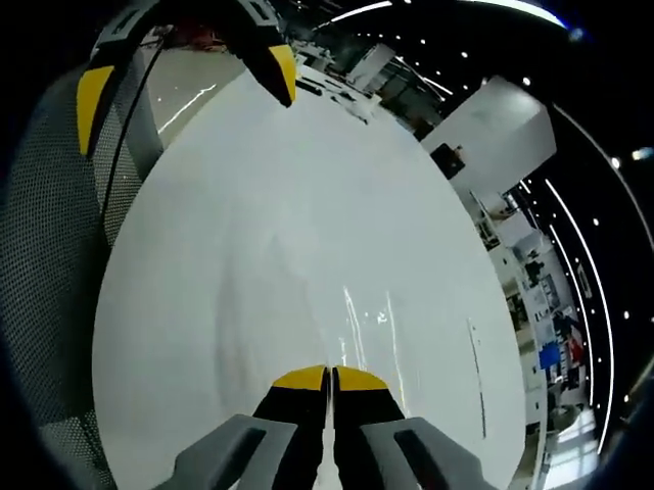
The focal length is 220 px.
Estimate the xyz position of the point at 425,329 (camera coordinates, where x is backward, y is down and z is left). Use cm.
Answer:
(-29.1, 10.5, -14.7)

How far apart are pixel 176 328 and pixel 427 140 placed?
3.158 metres

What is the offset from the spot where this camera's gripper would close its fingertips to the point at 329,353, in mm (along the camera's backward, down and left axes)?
(-65, 35, 10)

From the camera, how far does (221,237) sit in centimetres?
18.8

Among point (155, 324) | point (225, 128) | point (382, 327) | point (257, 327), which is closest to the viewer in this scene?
point (155, 324)

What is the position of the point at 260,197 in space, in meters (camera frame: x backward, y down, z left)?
(-0.240, -0.074, 0.081)

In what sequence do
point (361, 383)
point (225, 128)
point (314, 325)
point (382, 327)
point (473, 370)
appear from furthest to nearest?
point (473, 370) → point (225, 128) → point (382, 327) → point (314, 325) → point (361, 383)

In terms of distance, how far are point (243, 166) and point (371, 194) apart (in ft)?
0.798

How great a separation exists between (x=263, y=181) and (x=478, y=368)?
53.5 centimetres

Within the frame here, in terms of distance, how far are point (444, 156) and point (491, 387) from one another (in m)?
2.374

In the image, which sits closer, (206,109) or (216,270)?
(216,270)

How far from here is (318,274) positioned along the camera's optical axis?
0.233 m

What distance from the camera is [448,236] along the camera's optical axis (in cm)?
55.1

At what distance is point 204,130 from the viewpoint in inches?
9.52

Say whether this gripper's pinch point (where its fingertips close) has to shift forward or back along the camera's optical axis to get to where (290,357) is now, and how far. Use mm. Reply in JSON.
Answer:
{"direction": "forward", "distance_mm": 43}

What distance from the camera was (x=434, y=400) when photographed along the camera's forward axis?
0.231m

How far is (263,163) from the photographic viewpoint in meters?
0.271

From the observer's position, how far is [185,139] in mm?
214

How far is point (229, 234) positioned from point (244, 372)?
0.129m

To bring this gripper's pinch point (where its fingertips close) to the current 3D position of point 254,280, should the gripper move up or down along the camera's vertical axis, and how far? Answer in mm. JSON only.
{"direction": "up", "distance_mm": 37}

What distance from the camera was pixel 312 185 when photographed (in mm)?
306

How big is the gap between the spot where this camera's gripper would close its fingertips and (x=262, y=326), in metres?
0.081

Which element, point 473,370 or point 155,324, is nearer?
point 155,324

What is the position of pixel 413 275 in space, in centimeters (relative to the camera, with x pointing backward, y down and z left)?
(-34.0, 2.6, -14.2)

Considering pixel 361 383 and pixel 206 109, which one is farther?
pixel 206 109

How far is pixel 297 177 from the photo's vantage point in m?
0.297
